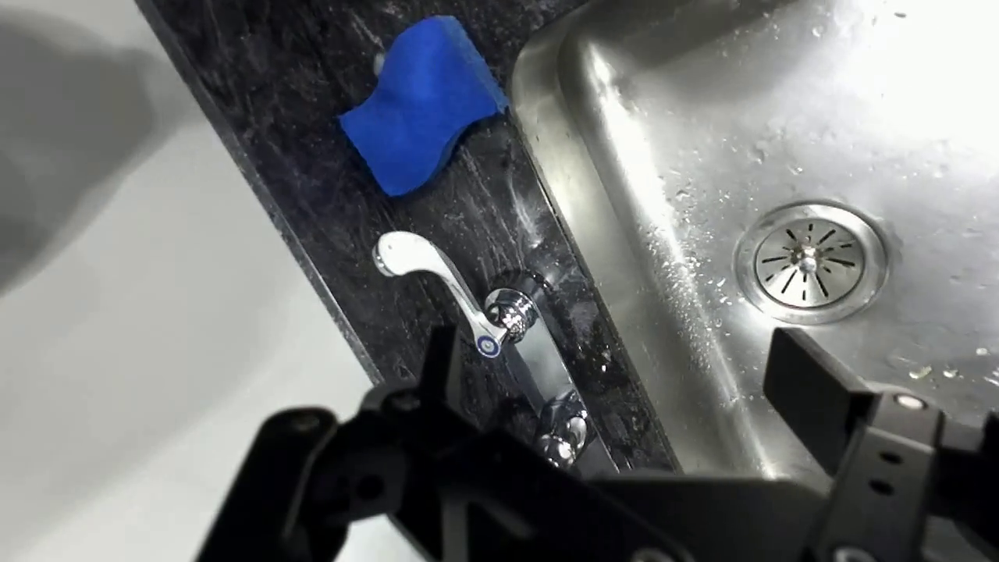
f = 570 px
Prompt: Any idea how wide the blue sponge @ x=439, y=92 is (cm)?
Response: I'd put it at 6.8 cm.

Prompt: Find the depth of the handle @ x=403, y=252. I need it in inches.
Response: The handle @ x=403, y=252 sits about 13.6 in away.

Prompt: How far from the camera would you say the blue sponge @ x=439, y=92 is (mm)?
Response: Somewhere near 364 mm.

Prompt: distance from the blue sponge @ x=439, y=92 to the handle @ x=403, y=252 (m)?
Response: Somewhere around 0.106 m.

